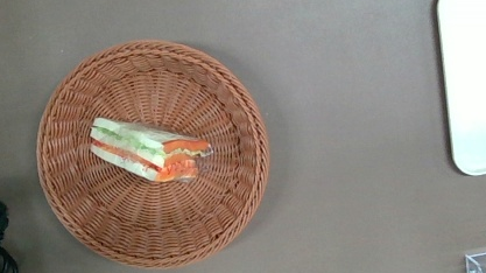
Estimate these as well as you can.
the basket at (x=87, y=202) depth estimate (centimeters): 61.2
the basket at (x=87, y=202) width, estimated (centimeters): 29.6
